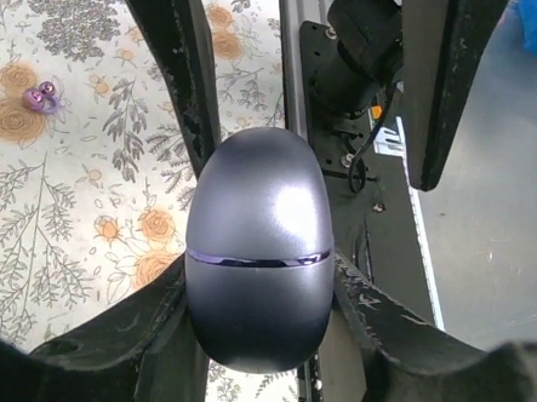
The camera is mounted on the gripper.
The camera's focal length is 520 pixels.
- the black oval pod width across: 1.0 in.
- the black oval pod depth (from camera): 3.4 in.
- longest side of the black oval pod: 1.8 in.
